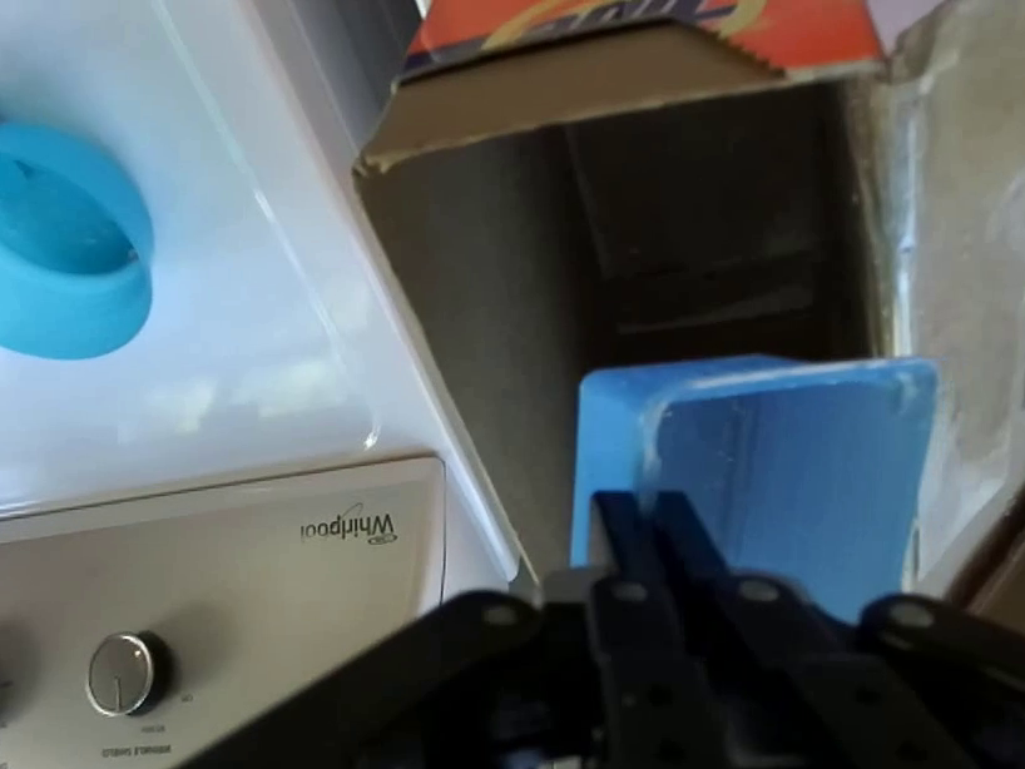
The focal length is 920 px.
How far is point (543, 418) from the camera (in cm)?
29.5
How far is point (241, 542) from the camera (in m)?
0.580
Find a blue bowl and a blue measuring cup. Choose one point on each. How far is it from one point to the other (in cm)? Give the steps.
Blue bowl: pixel (21, 302), depth ≈ 47.7 cm
Blue measuring cup: pixel (793, 462), depth ≈ 18.4 cm
Offset across the image ≈ 30.7 cm
Depth offset = 47.7 − 18.4 = 29.3 cm
Distance = √(offset across the image² + depth offset²) = √(30.7² + 29.3²) = 42.4 cm
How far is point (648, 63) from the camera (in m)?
0.180
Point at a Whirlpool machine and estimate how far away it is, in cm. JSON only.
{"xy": [162, 539], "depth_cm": 60.1}
